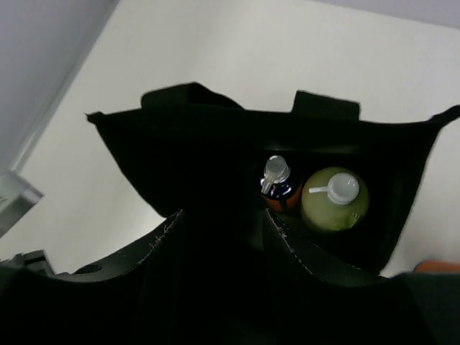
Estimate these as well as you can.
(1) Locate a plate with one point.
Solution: Not visible
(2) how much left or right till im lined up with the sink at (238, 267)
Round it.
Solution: Not found
